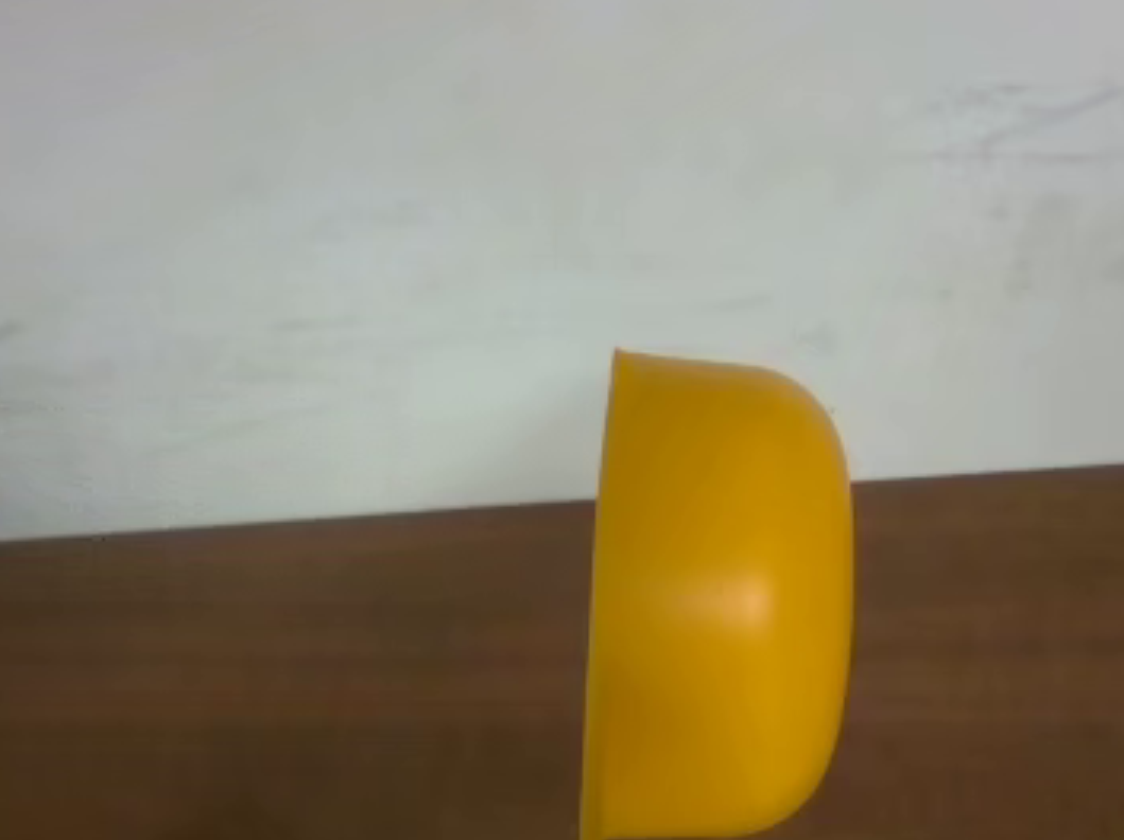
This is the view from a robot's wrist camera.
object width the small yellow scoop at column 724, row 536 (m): 0.027
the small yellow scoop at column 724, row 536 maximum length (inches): 2.0
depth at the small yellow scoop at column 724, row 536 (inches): 4.0
